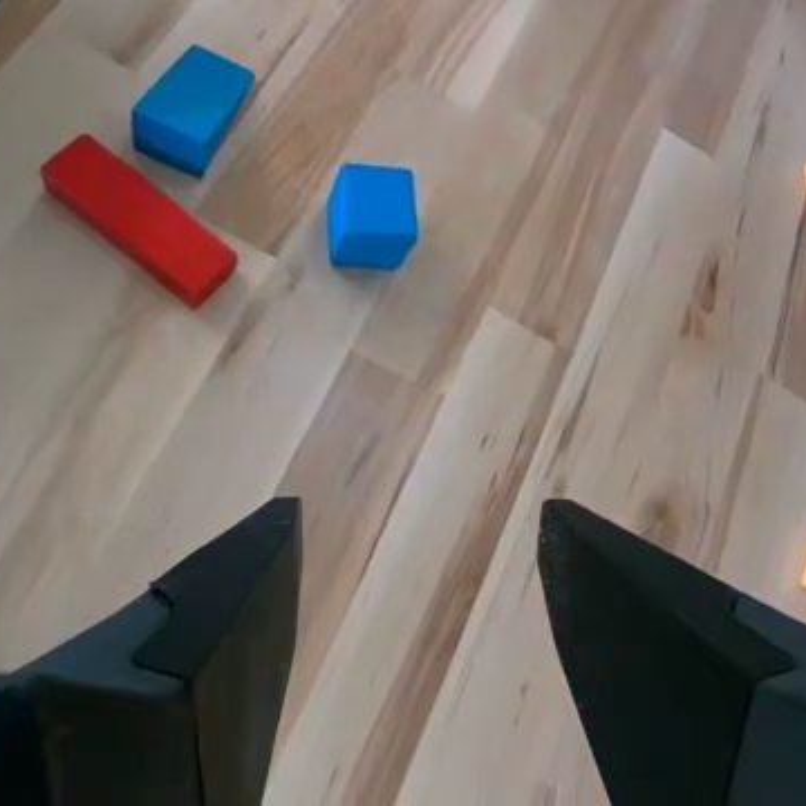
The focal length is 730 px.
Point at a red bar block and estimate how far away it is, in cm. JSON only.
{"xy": [97, 182], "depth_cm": 27.0}
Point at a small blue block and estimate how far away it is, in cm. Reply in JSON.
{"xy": [186, 110], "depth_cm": 28.2}
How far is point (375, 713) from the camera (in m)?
0.257
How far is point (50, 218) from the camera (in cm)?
27.7
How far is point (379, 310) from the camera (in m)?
0.300
